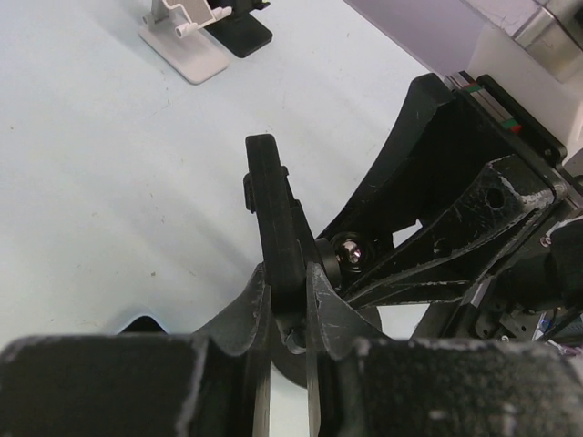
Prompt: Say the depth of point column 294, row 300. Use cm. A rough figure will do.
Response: The depth is 12 centimeters.

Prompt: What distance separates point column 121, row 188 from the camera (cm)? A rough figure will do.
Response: Point column 121, row 188 sits about 38 centimeters away.

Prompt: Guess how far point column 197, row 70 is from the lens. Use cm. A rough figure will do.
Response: Depth: 46 centimeters.

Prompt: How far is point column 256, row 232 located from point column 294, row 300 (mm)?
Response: It's about 279 millimeters.

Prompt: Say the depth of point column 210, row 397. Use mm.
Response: Somewhere near 47 millimeters.

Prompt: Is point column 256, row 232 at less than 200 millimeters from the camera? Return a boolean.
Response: false

